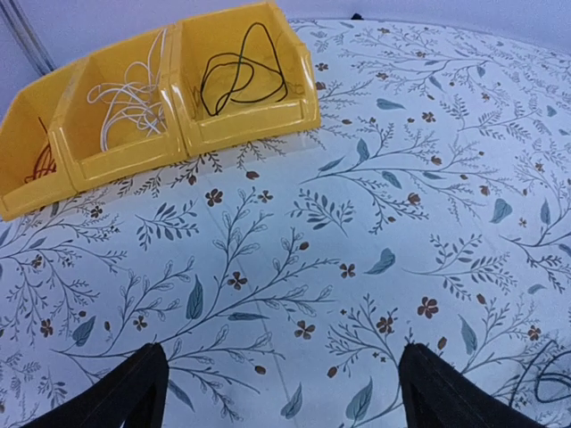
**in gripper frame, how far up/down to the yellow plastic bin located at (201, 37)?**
13.7 centimeters up

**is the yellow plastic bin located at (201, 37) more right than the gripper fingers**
no

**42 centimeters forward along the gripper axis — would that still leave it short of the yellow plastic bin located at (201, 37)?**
no

